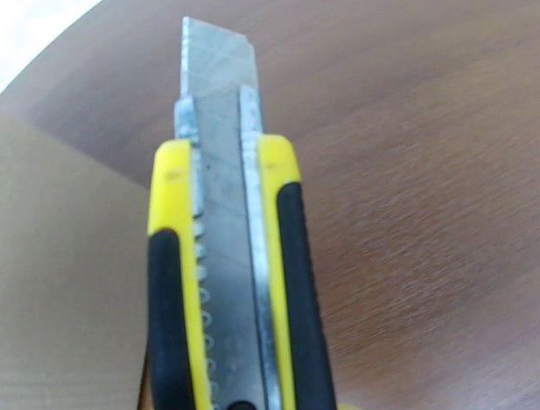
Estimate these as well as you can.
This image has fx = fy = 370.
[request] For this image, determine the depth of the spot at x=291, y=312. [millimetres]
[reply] 61
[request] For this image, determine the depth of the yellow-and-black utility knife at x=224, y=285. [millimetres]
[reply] 67
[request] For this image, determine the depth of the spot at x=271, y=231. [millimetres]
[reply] 67
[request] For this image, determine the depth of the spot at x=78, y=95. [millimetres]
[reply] 316
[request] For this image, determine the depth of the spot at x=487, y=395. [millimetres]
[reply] 139
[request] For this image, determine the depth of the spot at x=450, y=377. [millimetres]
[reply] 149
